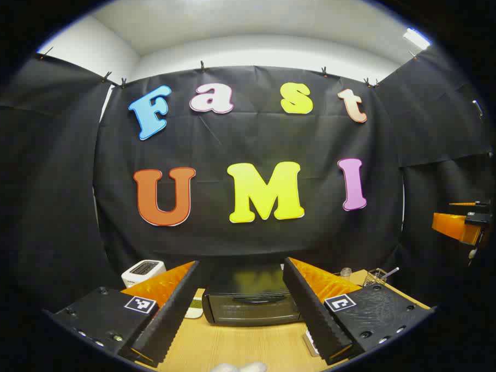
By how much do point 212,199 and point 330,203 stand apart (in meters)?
0.519

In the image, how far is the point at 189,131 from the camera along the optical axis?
0.742 metres

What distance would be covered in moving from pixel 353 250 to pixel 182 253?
806 mm

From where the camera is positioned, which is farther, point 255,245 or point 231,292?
point 255,245

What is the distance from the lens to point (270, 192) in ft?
2.413

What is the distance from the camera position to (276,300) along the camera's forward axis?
12.92 inches

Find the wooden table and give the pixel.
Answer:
(234, 344)

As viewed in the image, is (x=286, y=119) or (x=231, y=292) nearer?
(x=231, y=292)

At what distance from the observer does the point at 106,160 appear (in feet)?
2.033

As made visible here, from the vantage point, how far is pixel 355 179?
0.720 metres

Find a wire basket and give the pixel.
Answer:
(379,276)

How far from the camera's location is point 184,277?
0.106 m

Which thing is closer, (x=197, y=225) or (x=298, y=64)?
(x=197, y=225)

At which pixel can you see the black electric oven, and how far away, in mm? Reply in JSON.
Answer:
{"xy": [251, 307], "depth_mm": 334}

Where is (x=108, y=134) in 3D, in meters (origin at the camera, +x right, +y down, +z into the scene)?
(-0.702, -0.301, 0.633)

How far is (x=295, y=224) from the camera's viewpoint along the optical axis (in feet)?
2.313

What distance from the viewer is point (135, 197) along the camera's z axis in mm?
671

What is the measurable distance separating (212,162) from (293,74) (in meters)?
0.752

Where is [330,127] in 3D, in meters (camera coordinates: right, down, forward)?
(0.417, -0.334, 0.759)

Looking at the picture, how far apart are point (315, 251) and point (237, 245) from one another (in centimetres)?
34.6
